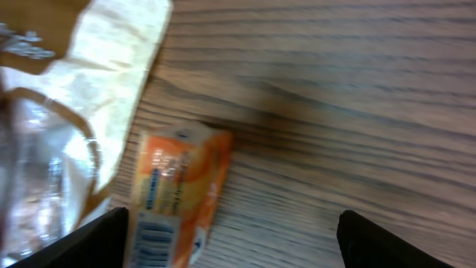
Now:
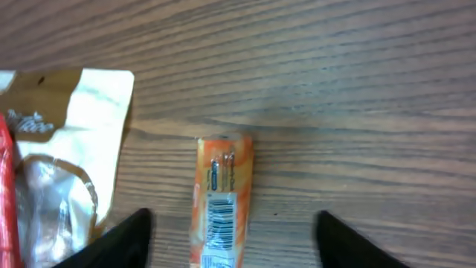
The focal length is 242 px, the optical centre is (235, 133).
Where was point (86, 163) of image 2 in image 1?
[90, 112]
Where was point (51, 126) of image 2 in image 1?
[48, 53]
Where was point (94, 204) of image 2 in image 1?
[95, 167]
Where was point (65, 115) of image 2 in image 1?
[68, 42]
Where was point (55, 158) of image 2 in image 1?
[49, 99]
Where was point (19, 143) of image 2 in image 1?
[4, 69]
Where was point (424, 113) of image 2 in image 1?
out of view
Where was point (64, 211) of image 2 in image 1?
[55, 170]
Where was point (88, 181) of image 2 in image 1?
[91, 136]
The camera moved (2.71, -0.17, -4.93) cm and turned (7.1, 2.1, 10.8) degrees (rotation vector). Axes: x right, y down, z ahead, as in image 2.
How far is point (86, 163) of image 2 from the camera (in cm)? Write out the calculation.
In image 1: (90, 112)
Lens distortion: small
Without the rotation = (90, 112) rotated by (-7.1, -2.1, -10.8) degrees = (79, 171)
Disparity in y = 171 - 163 = 8 px, too small to triangulate
Depth by eye ≈ 17.5 cm
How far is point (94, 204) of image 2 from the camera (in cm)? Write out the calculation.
In image 1: (95, 167)
Lens distortion: small
Without the rotation = (95, 167) rotated by (-7.1, -2.1, -10.8) degrees = (90, 228)
Disparity in y = 228 - 204 = 24 px
Pixels from centre = 228 - 133 = 95 px
Depth = (focal length × move down - pixels from centre × move ahead) / disparity = (242 × (-0.17) - 95 × (-4.93)) / 24 = (-41.14 - (-468.35)) / 24 = 427.21 / 24 = 17.8 cm
